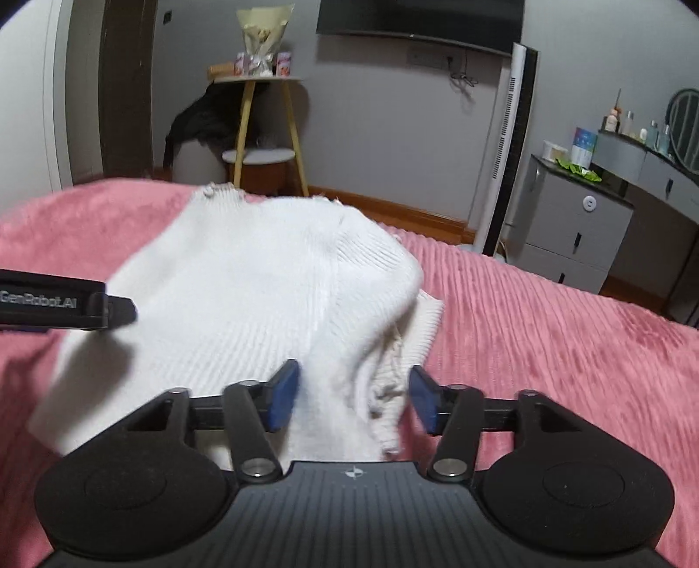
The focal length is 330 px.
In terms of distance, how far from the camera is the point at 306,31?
1299mm

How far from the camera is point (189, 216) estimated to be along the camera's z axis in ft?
0.853

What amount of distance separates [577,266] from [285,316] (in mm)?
1287

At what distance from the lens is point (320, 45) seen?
1329 millimetres

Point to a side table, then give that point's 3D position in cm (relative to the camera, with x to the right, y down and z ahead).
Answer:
[245,120], at (-49.3, -80.8, 128.8)

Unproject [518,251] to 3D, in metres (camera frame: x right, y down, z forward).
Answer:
(0.662, -0.177, 1.177)

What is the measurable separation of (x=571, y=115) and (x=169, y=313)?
1.618 m

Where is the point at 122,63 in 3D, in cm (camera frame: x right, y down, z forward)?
(-186.2, -188.2, 160.8)

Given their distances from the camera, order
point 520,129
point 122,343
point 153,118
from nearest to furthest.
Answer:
point 122,343
point 520,129
point 153,118

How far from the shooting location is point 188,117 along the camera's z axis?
139.3cm

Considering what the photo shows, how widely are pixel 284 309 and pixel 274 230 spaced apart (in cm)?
10.0

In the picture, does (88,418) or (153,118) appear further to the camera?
(153,118)

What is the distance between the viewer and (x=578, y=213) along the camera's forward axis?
95.8cm

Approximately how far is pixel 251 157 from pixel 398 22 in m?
0.976

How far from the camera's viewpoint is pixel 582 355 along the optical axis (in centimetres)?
21.8

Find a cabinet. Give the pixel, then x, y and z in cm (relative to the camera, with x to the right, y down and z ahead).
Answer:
(577, 223), at (83.1, -26.8, 97.7)

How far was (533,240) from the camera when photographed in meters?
1.087

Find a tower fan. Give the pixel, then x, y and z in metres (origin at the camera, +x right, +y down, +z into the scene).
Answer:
(509, 144), at (0.617, -0.594, 1.078)

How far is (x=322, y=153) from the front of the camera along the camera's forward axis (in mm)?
1674

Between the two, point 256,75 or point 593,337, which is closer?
point 593,337
